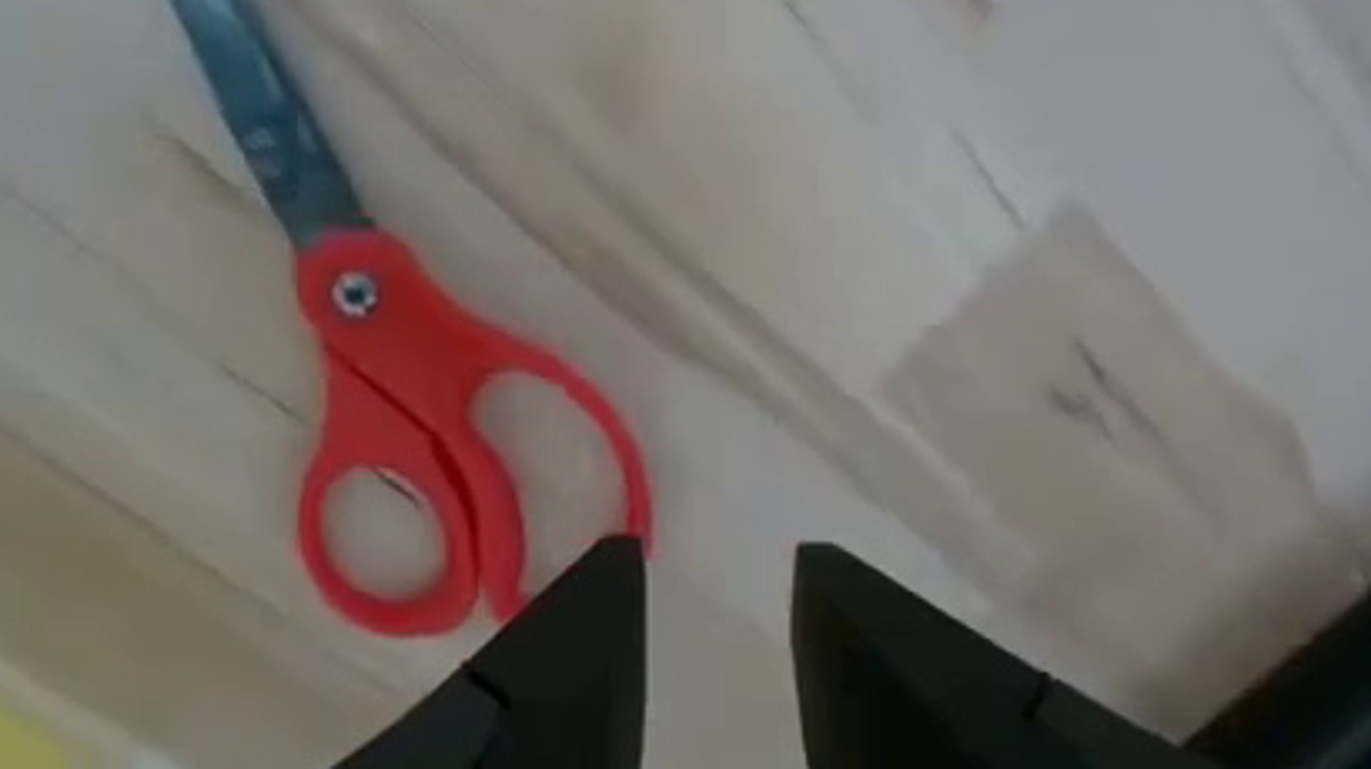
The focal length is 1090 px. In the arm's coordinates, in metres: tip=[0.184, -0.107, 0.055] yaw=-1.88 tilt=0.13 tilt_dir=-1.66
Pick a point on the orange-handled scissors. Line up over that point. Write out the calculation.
Orange-handled scissors: at (412, 352)
Where the gripper would land: (631, 369)
Error right in the image ≈ -0.035 m
Error up in the image ≈ 0.004 m
Image right, in the arm's axes = (cos(yaw), sin(yaw)) = (cos(-1.88), sin(-1.88)) = (-0.304, -0.953)
Image up, in the arm's axes = (-sin(yaw), cos(yaw)) = (0.953, -0.304)
Move = error right × image right + error up × image up = -0.035 × (-0.304, -0.953) + 0.004 × (0.953, -0.304) = (0.014, 0.032) m
Target = tip + move = (0.184, -0.107) + (0.014, 0.032) = (0.198, -0.075) m
Distance to move = √(0.014² + 0.032²) = 0.035 m
Lined up before moving (within 0.02 m)? 0.035 ≥ 0.02, so no
